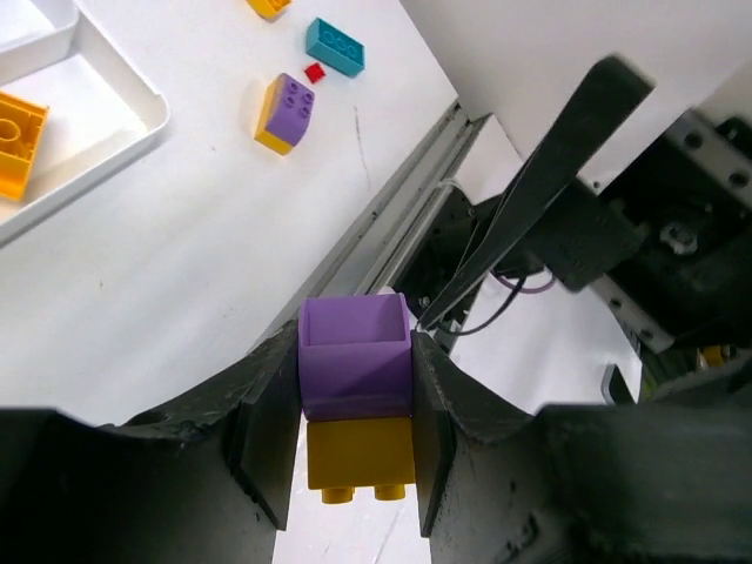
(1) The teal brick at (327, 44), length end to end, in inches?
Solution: It measures roughly 2.7in.
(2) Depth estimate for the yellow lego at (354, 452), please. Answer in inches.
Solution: About 5.3in from the camera.
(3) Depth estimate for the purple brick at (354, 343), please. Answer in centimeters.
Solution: 13.0cm.
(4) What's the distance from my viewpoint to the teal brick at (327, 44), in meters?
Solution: It's roughly 0.479m from the lens.
